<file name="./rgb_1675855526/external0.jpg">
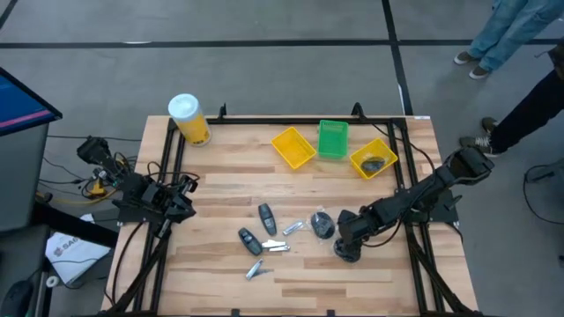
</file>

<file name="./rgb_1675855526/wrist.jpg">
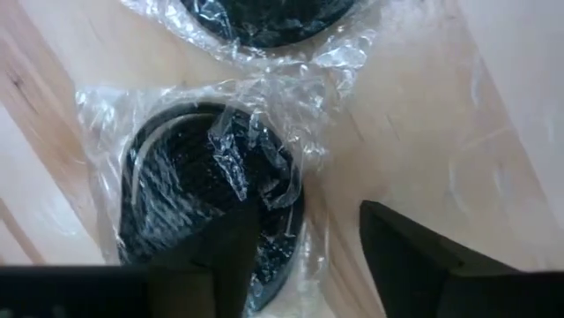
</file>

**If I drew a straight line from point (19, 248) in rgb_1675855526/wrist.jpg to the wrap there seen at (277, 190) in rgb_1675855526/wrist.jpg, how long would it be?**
135 mm.

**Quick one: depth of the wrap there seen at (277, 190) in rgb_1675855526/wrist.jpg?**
96 mm.

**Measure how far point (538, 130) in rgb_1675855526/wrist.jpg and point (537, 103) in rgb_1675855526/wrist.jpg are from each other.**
8 mm.

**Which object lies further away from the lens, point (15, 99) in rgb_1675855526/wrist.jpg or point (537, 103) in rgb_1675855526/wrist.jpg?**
Point (15, 99) in rgb_1675855526/wrist.jpg.

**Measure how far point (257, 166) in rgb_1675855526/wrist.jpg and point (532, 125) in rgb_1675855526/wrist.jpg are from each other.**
83 mm.

